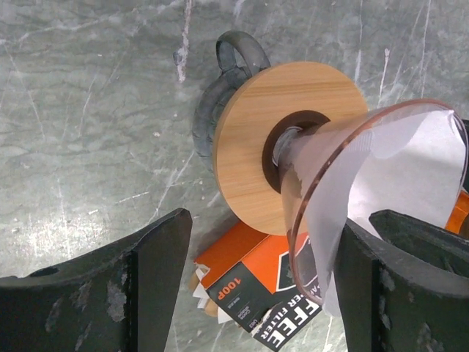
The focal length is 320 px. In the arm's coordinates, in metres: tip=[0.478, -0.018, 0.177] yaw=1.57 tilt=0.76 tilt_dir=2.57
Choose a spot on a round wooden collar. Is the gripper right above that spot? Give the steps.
Round wooden collar: pixel (296, 87)
Going straight down, the gripper lands at: (221, 184)
Gap right in the image ~ 0.049 m
Gap up in the image ~ 0.058 m
Image right, in the arm's axes = (cos(yaw), sin(yaw)) = (cos(1.57), sin(1.57)) = (0.001, 1.000)
Image up, in the arm's axes = (-sin(yaw), cos(yaw)) = (-1.000, 0.001)
Move = gap right * image right + gap up * image up = 0.049 * (0.001, 1.000) + 0.058 * (-1.000, 0.001) = (-0.058, 0.049) m
Goal = tip + move = (0.478, -0.018) + (-0.058, 0.049) = (0.420, 0.031) m
Length of the move = sqrt((-0.058)**2 + 0.049**2) = 0.076 m
Lined up (within 0.02 m)? 0.076 >= 0.02, so no
